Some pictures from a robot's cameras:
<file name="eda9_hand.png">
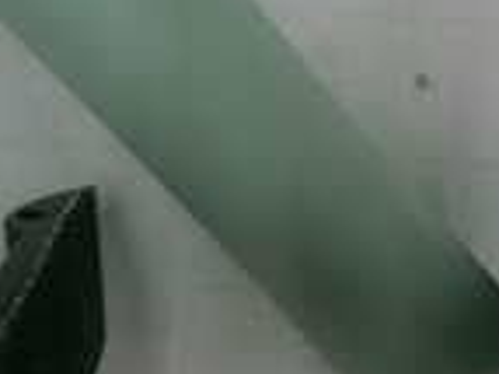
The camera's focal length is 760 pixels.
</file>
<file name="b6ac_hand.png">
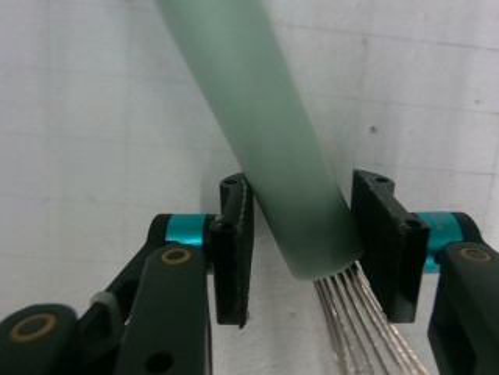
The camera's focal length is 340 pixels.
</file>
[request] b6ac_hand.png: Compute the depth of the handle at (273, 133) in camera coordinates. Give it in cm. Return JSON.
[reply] {"result_cm": 8}
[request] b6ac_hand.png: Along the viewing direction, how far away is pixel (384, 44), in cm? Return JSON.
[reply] {"result_cm": 10}
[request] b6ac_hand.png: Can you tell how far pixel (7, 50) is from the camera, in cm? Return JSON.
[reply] {"result_cm": 10}
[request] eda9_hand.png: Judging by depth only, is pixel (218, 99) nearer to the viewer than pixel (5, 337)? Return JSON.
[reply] {"result": false}
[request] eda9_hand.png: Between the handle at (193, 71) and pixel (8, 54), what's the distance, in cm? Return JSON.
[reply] {"result_cm": 3}
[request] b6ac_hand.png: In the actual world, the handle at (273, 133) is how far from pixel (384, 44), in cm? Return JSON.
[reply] {"result_cm": 5}
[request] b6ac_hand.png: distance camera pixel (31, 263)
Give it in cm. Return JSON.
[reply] {"result_cm": 11}
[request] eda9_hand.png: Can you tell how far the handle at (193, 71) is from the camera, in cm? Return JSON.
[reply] {"result_cm": 9}
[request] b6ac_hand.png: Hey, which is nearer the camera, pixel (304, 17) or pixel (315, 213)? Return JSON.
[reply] {"result": "pixel (315, 213)"}
